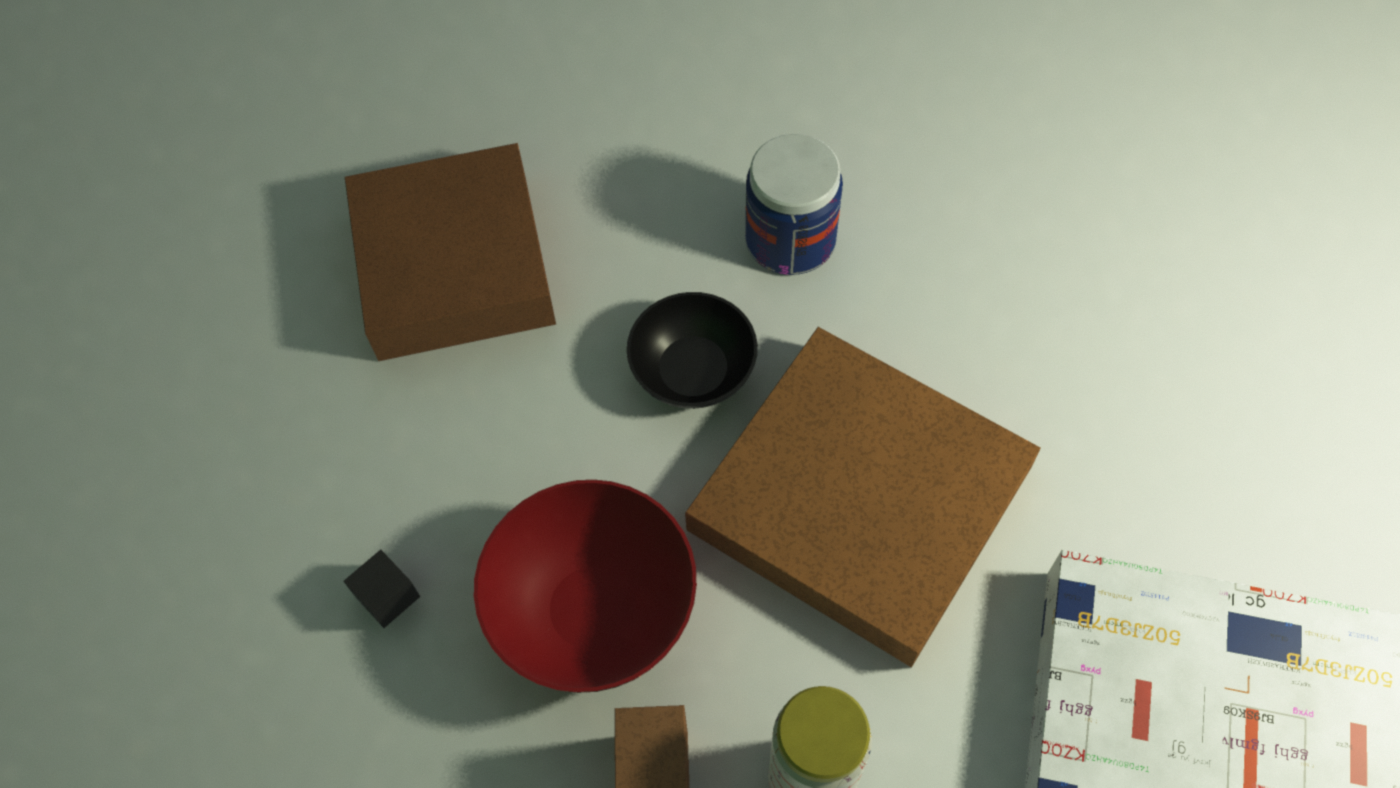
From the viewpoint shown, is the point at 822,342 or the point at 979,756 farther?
the point at 822,342

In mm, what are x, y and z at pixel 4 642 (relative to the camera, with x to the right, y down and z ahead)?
(-557, 199, 1081)

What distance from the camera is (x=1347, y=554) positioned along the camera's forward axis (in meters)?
1.090

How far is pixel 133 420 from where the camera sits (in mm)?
1171

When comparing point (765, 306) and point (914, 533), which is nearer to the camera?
point (914, 533)

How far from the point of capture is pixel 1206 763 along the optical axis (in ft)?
3.161

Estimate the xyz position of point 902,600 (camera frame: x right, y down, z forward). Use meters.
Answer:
(0.156, 0.159, 1.040)

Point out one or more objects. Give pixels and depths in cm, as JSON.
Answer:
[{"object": "box", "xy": [862, 493], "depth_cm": 108.2}, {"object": "jar", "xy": [793, 204], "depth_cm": 113.1}]

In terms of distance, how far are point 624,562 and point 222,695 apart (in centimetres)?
33.0

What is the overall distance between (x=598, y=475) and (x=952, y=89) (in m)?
0.528

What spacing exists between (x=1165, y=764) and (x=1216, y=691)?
6.9 centimetres

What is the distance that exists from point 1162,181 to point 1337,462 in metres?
0.307

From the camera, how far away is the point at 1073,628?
3.318ft

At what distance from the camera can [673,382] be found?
1.172 m

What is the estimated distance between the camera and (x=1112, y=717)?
0.980 m

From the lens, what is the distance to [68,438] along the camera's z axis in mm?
1165

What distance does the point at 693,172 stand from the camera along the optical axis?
1.281 meters

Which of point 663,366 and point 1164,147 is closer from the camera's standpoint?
point 663,366
